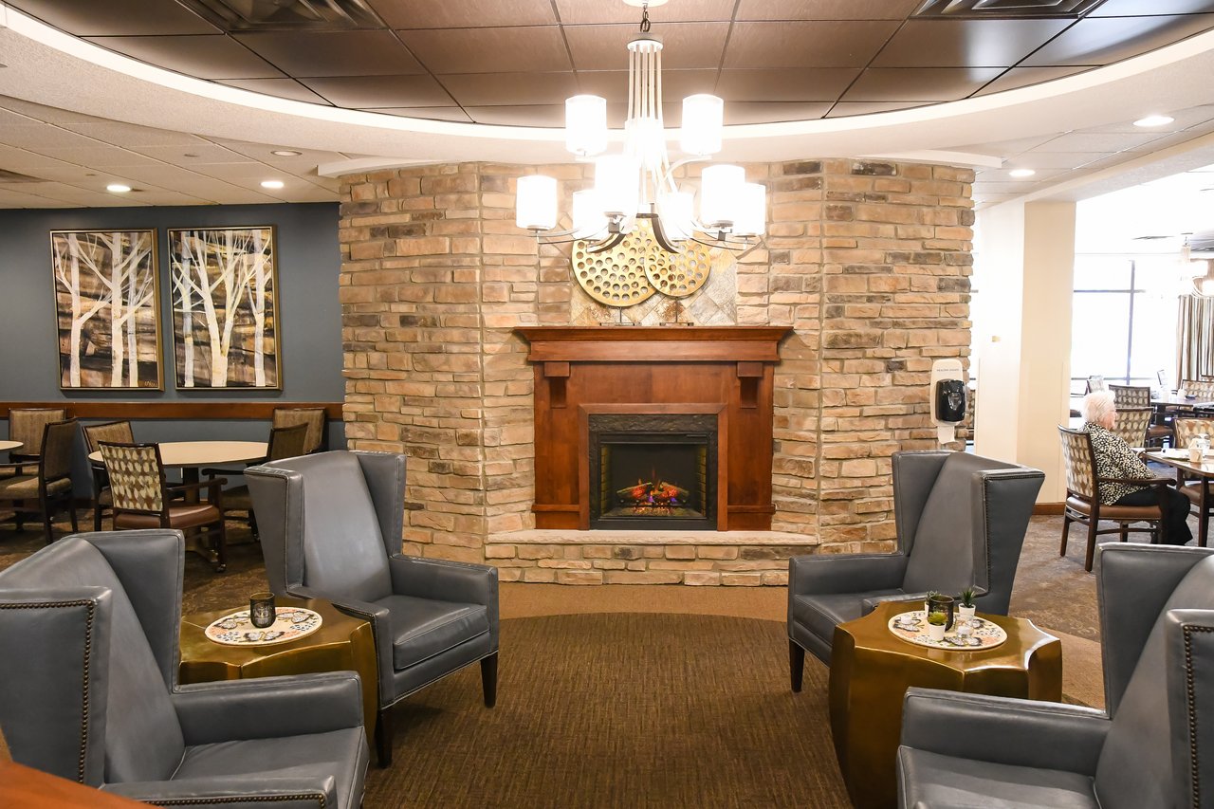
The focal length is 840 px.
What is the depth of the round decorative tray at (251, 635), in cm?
260.5
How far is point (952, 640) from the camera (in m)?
2.604
